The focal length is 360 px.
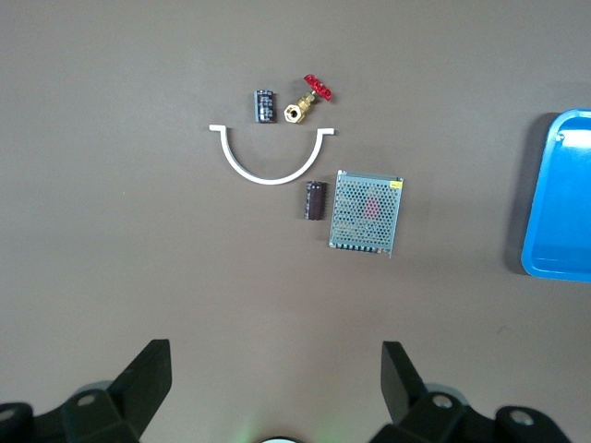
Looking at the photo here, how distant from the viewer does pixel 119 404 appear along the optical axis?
0.367 ft

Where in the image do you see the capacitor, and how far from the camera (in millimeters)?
(317,199), 578 millimeters

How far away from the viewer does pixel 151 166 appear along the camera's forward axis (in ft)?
1.989

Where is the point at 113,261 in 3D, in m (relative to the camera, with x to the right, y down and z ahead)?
(-0.336, 0.066, 0.645)

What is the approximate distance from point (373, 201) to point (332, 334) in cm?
25.8

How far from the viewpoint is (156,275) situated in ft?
2.120

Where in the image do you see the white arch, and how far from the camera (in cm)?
(269, 181), 57.8 cm

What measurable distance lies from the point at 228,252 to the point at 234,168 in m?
0.150

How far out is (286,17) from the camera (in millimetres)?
548

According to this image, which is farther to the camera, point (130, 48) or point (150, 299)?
point (150, 299)

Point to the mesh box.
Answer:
(367, 212)

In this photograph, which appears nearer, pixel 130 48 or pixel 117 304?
pixel 130 48

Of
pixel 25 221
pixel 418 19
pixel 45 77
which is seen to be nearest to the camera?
pixel 418 19

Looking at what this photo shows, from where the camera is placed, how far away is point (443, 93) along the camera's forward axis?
0.558m

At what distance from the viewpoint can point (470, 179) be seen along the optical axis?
582 mm

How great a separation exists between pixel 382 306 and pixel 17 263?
67.5 cm

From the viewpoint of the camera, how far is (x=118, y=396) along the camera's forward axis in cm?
11.3

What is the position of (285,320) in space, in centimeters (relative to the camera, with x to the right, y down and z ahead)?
(-2.3, 17.3, 65.0)

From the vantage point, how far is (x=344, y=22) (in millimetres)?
545

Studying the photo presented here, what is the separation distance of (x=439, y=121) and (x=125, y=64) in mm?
513
